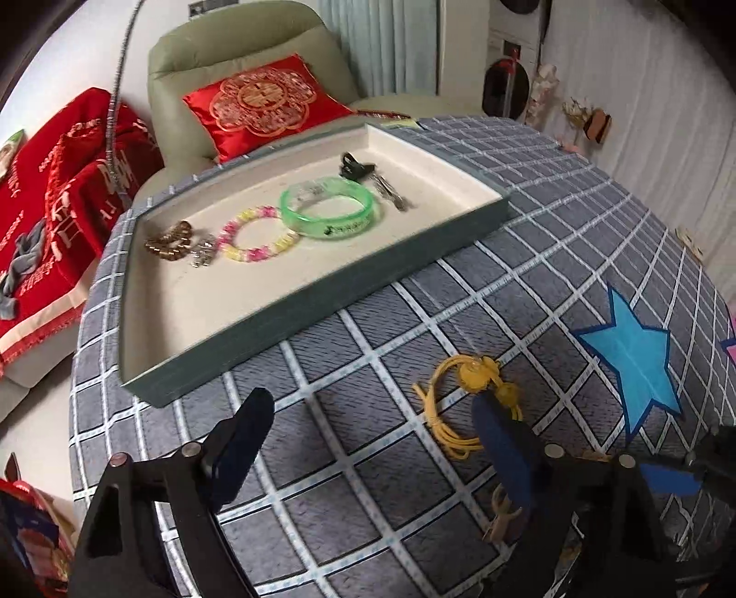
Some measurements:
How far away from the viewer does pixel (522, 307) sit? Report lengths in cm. 16.9
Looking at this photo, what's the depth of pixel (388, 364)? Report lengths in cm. 15.0
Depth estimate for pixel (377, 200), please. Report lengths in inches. 9.3
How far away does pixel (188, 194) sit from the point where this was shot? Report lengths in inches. 9.2
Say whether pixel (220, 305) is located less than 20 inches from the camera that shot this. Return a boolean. True
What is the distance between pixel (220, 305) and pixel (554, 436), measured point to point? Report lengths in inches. 8.7
